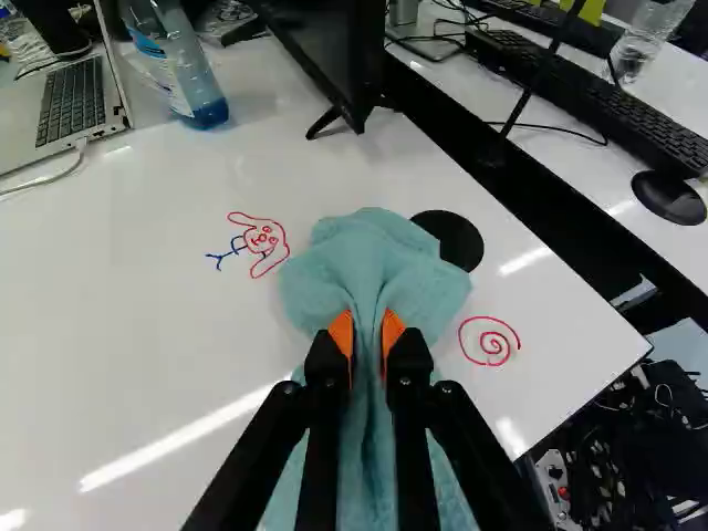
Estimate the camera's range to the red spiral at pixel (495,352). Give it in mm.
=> Around 228mm.
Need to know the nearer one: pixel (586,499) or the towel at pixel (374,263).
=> The towel at pixel (374,263).
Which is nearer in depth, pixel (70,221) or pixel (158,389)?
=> Pixel (158,389).
